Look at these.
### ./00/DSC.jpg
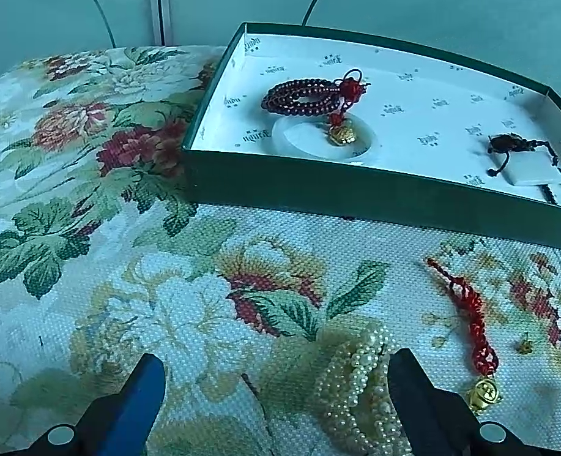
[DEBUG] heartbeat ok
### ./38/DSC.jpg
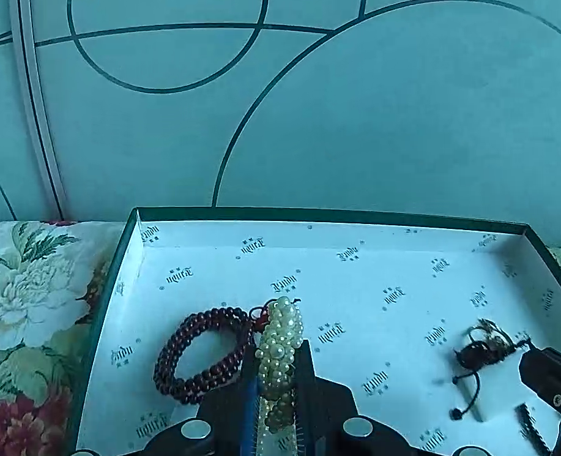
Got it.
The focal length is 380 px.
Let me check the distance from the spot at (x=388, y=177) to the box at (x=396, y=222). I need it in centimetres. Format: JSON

{"estimate_cm": 6.6}

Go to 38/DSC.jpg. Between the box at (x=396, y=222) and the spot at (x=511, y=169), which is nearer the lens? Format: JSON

{"estimate": "box at (x=396, y=222)"}

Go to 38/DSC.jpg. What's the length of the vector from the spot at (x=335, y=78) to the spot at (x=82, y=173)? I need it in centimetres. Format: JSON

{"estimate_cm": 23.5}

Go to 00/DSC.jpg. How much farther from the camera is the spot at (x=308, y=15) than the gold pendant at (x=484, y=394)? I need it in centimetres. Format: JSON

{"estimate_cm": 23.3}

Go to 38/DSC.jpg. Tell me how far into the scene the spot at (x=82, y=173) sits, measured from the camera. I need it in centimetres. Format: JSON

{"estimate_cm": 31.0}

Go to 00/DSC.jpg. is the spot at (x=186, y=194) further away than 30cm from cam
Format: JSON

{"estimate": false}

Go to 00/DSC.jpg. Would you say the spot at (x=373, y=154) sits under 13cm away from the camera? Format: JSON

{"estimate": false}

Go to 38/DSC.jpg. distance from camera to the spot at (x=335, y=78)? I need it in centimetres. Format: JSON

{"estimate_cm": 27.3}

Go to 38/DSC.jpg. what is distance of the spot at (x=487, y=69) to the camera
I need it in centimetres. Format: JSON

{"estimate_cm": 26.4}

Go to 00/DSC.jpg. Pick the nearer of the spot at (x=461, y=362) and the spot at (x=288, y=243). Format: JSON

{"estimate": "spot at (x=461, y=362)"}

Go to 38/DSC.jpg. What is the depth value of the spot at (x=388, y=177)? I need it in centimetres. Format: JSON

{"estimate_cm": 32.8}

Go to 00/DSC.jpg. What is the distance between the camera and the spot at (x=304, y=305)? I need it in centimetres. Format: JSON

{"estimate_cm": 16.5}

